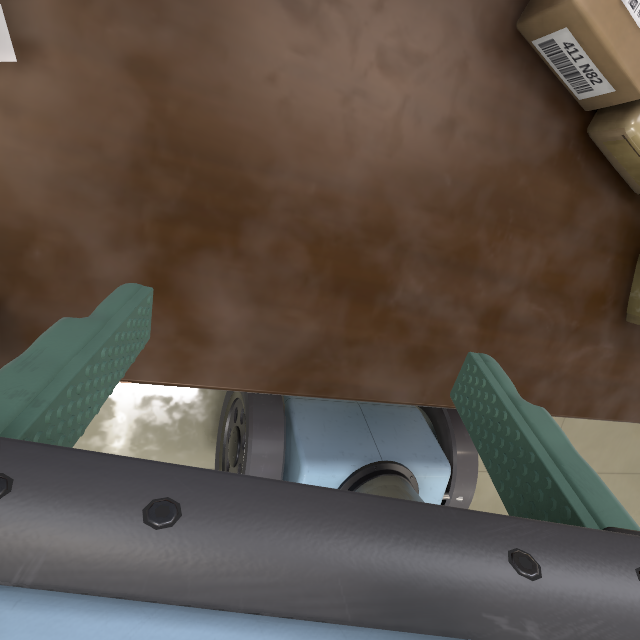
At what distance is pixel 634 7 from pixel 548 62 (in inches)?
1.86

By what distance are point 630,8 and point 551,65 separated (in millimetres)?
46

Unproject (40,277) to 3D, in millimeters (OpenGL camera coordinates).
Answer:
(-144, 22, -221)

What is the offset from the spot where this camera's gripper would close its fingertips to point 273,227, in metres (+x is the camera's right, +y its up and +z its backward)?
(-0.025, 0.064, -0.101)

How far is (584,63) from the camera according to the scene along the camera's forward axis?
263mm

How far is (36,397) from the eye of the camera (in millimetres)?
85

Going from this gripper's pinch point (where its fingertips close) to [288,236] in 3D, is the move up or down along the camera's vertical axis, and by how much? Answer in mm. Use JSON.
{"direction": "up", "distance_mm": 59}

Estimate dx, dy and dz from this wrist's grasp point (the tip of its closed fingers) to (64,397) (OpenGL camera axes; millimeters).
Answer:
(-51, -8, 62)

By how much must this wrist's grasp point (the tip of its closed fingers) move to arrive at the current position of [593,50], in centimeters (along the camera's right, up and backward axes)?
(16.3, 16.7, -9.9)

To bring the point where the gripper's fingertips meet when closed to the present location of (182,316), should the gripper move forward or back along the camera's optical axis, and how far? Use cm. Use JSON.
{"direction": "forward", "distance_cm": 9.8}

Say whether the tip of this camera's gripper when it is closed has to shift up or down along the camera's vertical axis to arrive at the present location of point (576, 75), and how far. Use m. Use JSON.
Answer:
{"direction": "up", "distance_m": 0.166}

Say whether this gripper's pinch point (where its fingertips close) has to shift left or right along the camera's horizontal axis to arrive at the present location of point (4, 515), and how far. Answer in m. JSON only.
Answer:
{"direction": "left", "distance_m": 0.034}

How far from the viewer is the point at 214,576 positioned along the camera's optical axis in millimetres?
49

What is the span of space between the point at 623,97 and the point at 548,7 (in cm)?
7.8

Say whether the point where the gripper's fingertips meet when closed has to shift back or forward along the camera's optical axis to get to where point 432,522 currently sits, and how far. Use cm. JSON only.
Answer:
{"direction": "back", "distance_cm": 8.9}

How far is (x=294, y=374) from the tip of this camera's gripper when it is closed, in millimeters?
137

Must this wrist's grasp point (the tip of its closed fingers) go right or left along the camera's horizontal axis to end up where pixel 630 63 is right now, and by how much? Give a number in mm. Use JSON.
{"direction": "right", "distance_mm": 186}

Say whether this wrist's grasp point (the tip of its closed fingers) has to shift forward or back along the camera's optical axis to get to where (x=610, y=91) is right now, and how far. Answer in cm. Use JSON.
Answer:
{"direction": "forward", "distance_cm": 12.0}

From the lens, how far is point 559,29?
0.824 ft

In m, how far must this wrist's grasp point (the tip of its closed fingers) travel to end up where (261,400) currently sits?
0.691
